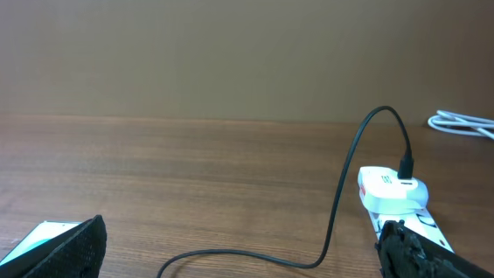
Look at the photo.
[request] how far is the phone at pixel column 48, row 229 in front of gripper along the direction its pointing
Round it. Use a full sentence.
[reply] Ignoring sideways offset, the phone at pixel column 48, row 229 is ahead of the fingertips along the gripper's axis by 0.18 m.
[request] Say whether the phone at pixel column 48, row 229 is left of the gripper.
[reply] Yes
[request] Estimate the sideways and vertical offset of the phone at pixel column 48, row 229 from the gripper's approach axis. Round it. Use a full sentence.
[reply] The alignment correction needed for the phone at pixel column 48, row 229 in the end effector's frame is 0.24 m to the left and 0.18 m down.
